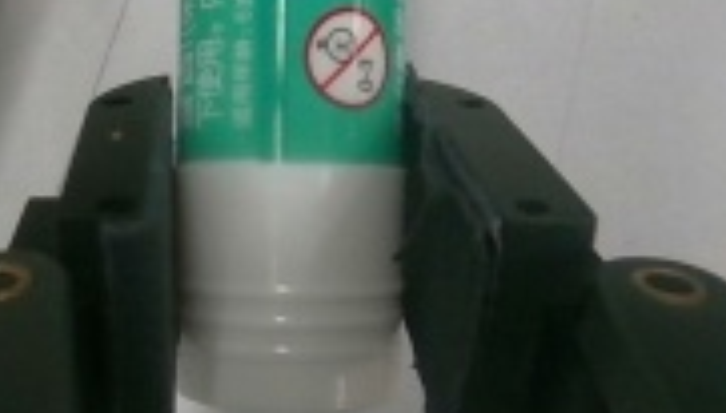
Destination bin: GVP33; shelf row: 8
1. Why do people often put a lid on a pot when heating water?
A lid traps heat, so the water boils sooner.
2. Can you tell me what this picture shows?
A green and white cylindrical tube with printed writing and a red-ringed warning symbol sits between two dark gripper jaws, above a pale surface.
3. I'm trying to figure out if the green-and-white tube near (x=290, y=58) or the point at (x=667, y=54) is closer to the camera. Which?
The green-and-white tube near (x=290, y=58).
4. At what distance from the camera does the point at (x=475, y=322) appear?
Approx. 3 inches.
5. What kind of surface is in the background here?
A plain, pale surface
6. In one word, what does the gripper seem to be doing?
Grasping
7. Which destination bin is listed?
Bin GVP33
